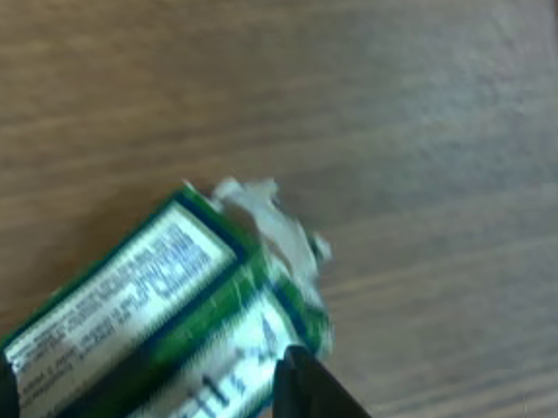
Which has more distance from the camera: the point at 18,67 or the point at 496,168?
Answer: The point at 496,168
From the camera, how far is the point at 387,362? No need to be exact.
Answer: 16 centimetres
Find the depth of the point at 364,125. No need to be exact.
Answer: 14 centimetres
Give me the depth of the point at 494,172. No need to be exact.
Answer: 16 centimetres
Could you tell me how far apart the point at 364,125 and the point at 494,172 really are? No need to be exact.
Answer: 4 centimetres
